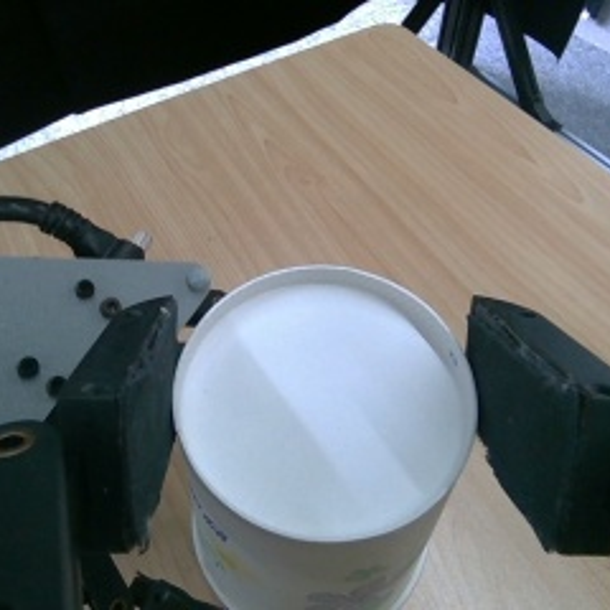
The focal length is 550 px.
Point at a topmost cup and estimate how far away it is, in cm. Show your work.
Position in the image: (326, 420)
Endpoints: (179, 437), (474, 437)
Apparent span = 474 - 179 = 295 px
Physical span ≈ 4.6 cm
Distance = focal length · physical span / apparent span = 550 · 4.6 / 295 = 8.6 cm
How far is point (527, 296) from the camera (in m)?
0.359
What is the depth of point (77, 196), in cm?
44.2
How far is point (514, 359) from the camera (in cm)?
8.4
